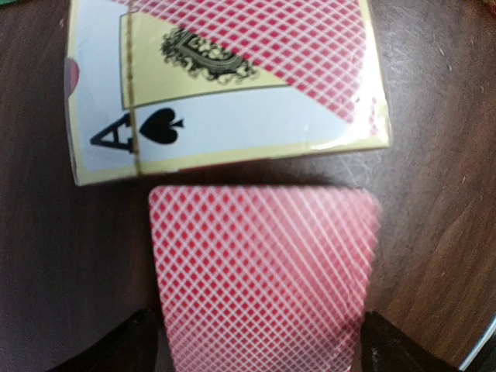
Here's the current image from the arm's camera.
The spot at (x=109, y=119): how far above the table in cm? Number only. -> 2.1
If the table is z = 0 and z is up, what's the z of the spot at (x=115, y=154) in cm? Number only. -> 2.1
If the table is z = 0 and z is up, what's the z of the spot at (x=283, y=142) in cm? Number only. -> 2.0
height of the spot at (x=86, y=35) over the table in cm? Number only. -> 2.0
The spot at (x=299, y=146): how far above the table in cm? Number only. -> 2.0
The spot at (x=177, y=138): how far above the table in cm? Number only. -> 2.1
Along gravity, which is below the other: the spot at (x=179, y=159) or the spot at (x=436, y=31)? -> spot at (x=436, y=31)
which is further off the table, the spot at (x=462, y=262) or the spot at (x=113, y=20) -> spot at (x=113, y=20)
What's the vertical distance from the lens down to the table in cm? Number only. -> 8.5
